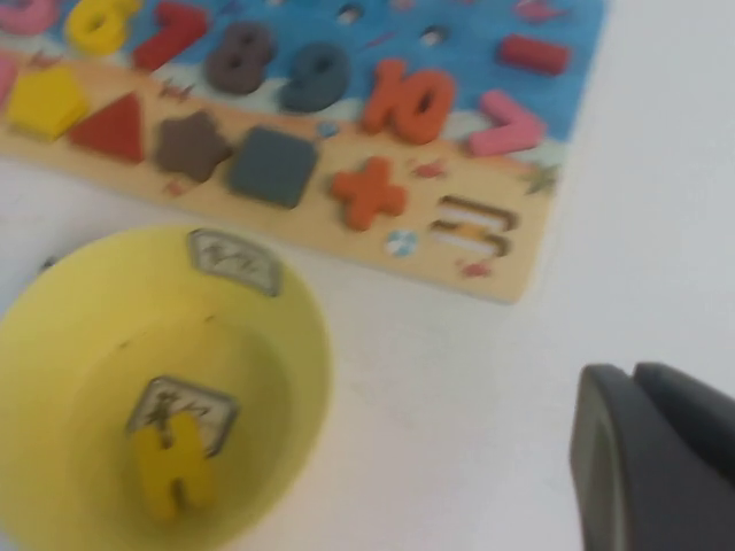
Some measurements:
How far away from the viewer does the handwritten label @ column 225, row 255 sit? Roughly 25.7 cm
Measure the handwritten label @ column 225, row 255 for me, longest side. Roughly 3.7 cm
